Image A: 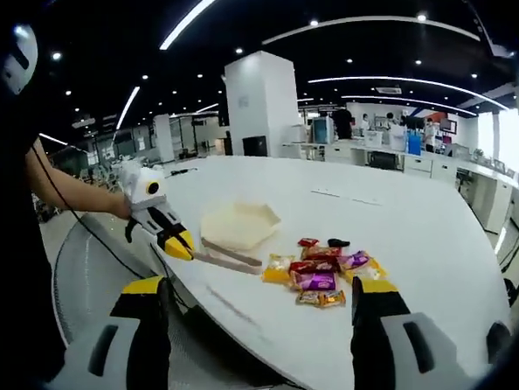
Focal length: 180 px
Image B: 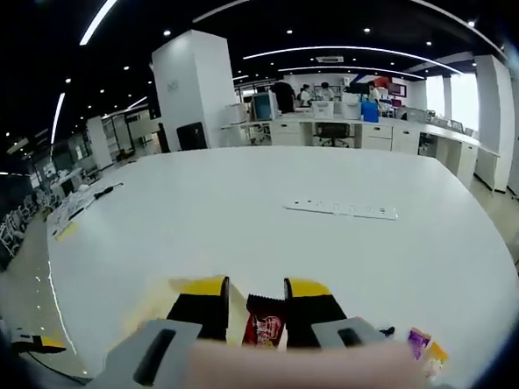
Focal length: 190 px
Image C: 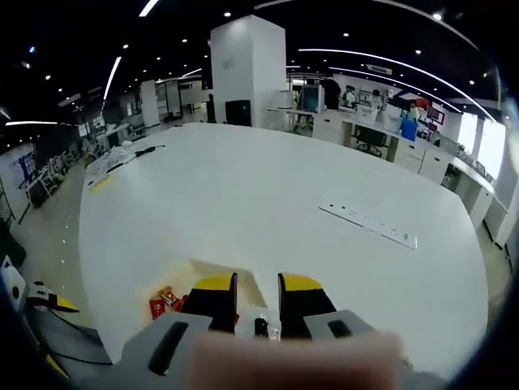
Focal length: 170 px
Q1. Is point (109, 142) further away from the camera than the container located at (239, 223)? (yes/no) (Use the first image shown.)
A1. yes

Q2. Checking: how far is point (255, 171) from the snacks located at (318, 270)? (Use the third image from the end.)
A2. Roughly 34.7 in.

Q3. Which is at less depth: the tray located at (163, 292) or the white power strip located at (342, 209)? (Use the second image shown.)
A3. The nearer one is the tray.

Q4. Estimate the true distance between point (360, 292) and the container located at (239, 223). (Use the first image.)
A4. Straight line: 17.2 in.

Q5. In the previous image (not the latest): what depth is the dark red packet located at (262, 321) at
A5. It's 4.3 in away.

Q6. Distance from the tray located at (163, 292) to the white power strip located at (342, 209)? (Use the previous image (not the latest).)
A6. 16.8 in

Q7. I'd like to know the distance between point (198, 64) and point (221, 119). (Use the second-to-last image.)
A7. About 42.2 in, straight-line.

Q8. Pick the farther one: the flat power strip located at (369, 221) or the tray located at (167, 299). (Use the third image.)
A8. It's the flat power strip.

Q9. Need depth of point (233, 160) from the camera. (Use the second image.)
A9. The depth is 35.8 in.

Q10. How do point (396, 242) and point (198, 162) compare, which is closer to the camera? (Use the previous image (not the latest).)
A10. The nearer one is point (396, 242).

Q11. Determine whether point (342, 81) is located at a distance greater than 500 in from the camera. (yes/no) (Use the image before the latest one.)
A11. no

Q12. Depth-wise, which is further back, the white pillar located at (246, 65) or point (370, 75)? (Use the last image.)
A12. Probably point (370, 75).

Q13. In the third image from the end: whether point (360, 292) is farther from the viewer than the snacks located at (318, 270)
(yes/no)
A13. no

